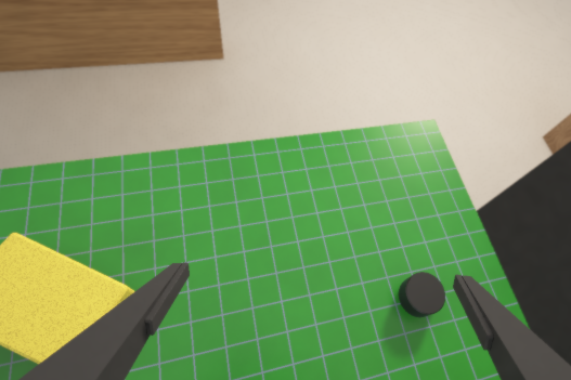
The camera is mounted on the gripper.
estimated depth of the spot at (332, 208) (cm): 35.7
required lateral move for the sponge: left
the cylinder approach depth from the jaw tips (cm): 16.0
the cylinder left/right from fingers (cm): 8.1 right
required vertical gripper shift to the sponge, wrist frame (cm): 9.9 down
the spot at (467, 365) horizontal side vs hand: right
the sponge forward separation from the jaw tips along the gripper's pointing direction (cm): 10.7
